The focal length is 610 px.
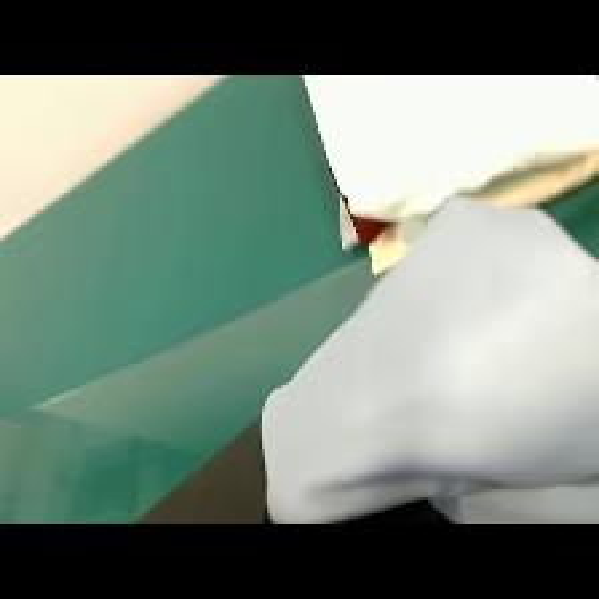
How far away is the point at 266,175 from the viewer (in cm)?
60.3

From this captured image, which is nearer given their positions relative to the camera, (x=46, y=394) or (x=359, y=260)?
(x=359, y=260)

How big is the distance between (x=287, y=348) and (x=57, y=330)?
1.126 ft

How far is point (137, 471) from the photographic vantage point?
0.581 metres

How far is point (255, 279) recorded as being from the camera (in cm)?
56.7

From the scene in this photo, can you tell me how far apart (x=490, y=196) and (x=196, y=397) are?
30.2 cm

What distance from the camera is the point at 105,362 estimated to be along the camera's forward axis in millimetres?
661

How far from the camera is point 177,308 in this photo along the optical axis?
0.614m

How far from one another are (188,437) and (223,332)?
10.1cm

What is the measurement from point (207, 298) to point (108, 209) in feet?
0.787

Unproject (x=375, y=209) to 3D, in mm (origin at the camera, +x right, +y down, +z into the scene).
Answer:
(83, -88, 439)

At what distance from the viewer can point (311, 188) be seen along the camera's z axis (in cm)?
56.2

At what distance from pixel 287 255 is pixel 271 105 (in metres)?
0.184

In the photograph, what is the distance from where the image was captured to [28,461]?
688 millimetres

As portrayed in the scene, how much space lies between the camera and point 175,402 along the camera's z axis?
1.907 ft

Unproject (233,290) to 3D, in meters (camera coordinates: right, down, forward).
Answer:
(-0.024, -0.040, 0.577)

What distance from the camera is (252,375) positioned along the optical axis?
53.4 cm

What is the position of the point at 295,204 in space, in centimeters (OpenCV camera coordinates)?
(3.3, -11.9, 56.7)

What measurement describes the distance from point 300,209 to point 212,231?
107 mm

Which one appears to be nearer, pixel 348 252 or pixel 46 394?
pixel 348 252
